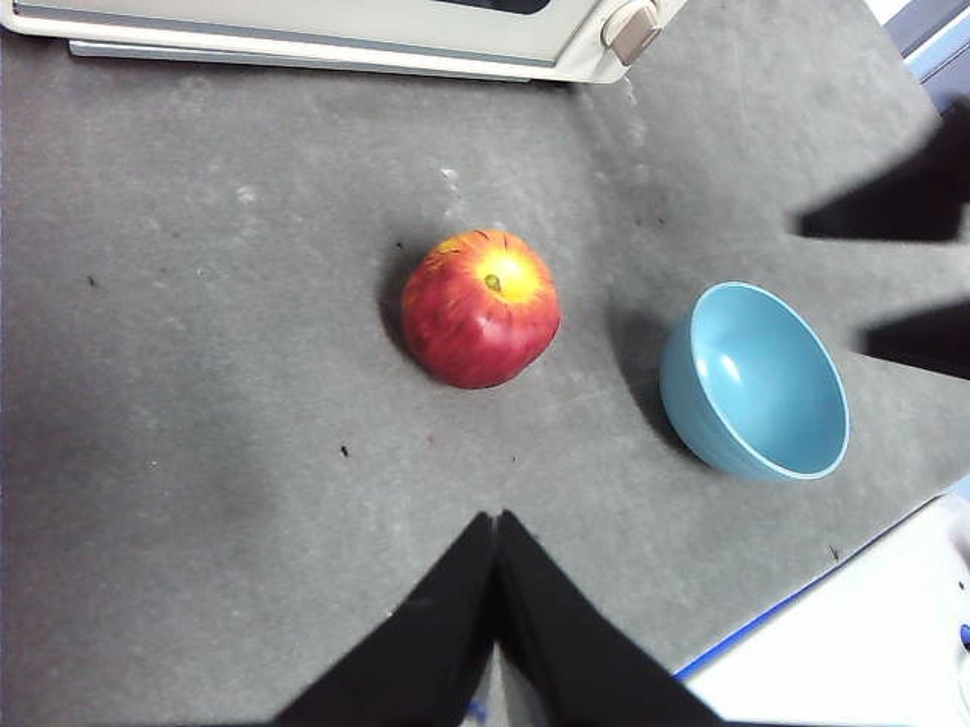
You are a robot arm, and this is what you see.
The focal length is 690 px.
Query: Length of the straight line joining the bowl at column 752, row 394 and the apple at column 479, row 303? No need to be exact.
Result: 235 mm.
Query: What's the actual width across the bowl? No need to be exact.
Result: 113 mm.
Query: Before I do anything, I need to know how wide the apple is. No need to be exact.
Result: 78 mm.
Query: Does the apple or the bowl sit farther from the camera?
Result: The bowl.
